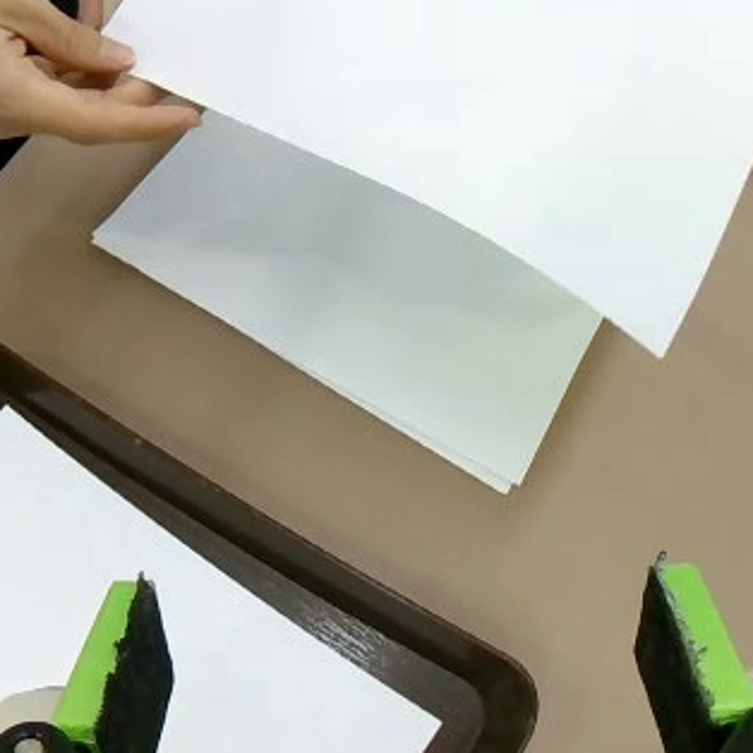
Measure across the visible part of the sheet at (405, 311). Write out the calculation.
Physical span ≈ 29.3 cm
Opposite edges: (161, 163), (557, 403)
Span in the image = √((557 − 161)² + (403 − 163)²) = 463 px
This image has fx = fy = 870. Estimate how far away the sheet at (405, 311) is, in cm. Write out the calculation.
Depth = focal length × physical span / span in the image = 870 × 29.3 / 463 = 55.1 cm
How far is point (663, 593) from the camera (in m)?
0.131
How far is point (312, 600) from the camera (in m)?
0.439
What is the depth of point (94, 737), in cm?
10.5
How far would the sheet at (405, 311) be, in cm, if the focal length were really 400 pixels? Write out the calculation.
Depth = focal length × physical span / span in the image = 400 × 29.3 / 463 = 25.3 cm
